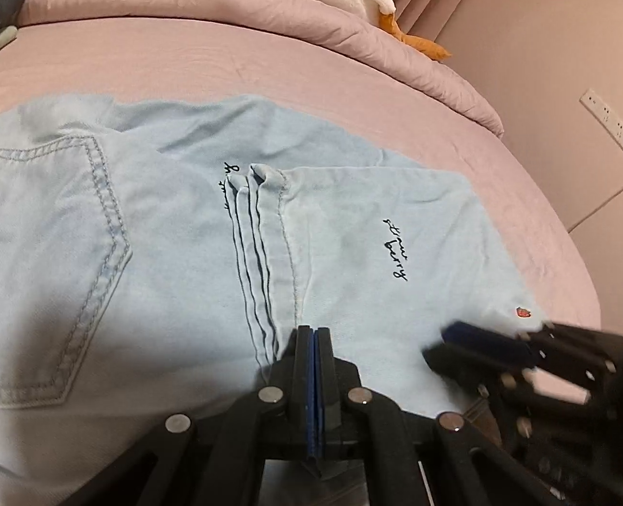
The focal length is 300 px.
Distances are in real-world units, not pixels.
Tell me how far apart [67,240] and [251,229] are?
76 mm

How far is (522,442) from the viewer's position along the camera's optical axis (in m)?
0.07

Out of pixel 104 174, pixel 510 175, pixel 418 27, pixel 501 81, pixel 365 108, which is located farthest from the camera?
pixel 418 27

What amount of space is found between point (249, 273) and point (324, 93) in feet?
0.81

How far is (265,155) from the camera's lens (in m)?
0.15

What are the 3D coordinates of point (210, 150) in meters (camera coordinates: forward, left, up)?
(0.130, 0.048, 0.050)

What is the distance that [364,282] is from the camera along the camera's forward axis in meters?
0.14

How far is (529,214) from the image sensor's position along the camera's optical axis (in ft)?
1.31

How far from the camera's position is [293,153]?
15.7 cm

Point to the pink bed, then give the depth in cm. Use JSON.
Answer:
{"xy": [262, 69], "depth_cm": 26.0}

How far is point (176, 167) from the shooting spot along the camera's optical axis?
11.3cm

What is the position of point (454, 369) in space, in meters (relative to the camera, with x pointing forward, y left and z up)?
(0.118, -0.066, -0.054)

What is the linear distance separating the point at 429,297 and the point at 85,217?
0.531 feet

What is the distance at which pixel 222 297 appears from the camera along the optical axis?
103 millimetres

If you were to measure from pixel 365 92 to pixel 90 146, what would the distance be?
1.131ft

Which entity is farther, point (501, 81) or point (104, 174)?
point (501, 81)

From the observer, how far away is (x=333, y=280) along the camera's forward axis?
129mm

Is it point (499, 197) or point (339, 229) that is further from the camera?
point (499, 197)
